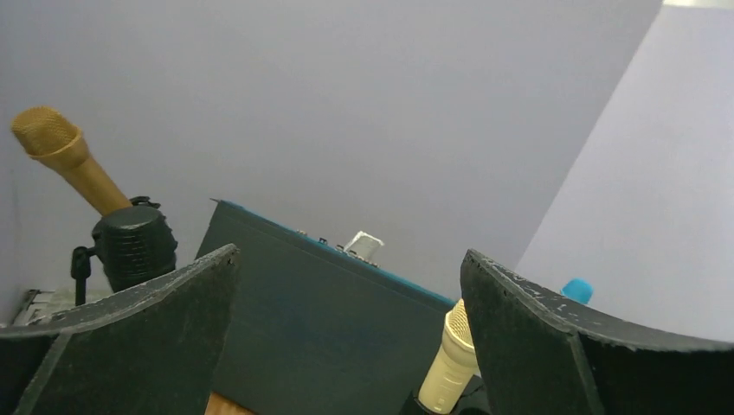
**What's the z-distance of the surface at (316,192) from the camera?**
Around 82.4 centimeters

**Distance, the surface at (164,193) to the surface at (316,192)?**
Around 30.2 centimeters

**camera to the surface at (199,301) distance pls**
Around 11.1 centimeters

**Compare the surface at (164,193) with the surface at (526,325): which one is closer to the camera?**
The surface at (526,325)

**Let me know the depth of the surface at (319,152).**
Around 78.5 centimeters

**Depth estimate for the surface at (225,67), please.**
Around 66.2 centimeters

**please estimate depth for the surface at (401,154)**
Around 84.4 centimeters

